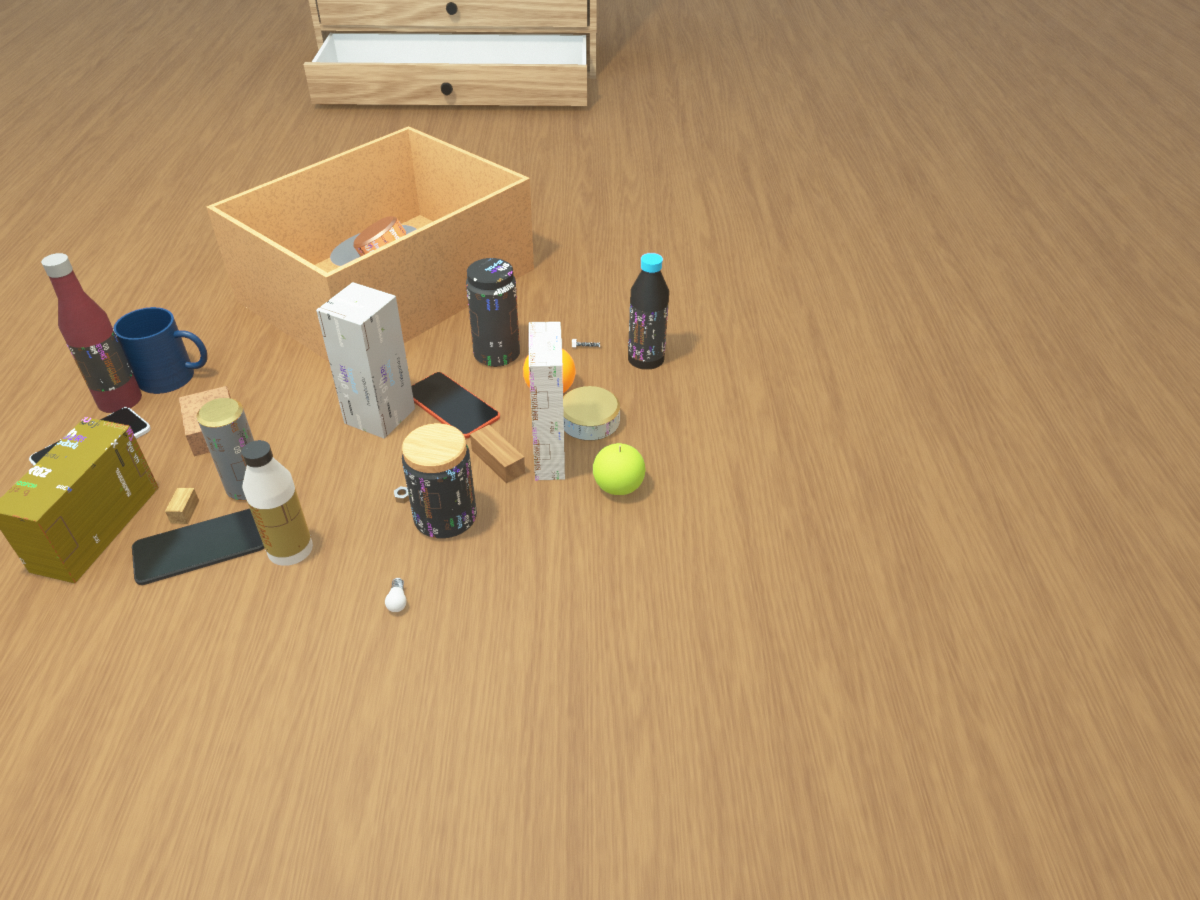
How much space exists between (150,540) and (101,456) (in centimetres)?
11.5

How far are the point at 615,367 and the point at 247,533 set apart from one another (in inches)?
22.61

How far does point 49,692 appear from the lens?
3.060 feet

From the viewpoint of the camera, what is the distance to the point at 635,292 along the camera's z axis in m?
1.272

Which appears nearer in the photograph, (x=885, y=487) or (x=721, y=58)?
(x=885, y=487)

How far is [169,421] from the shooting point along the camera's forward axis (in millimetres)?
1249

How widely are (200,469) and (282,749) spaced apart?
0.453 meters

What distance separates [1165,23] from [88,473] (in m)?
2.995

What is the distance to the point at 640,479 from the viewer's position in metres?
1.128

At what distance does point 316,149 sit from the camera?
1896mm

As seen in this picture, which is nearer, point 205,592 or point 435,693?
point 435,693

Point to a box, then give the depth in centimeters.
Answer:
[76,499], 101.5 centimeters

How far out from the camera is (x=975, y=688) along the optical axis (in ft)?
3.114

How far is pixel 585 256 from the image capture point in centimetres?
158.8

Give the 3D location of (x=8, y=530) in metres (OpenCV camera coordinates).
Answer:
(-0.662, 0.090, 0.993)

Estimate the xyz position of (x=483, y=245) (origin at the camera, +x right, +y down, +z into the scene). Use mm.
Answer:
(-188, -329, 1427)

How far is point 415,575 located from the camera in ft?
3.454

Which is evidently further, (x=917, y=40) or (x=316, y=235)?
(x=917, y=40)
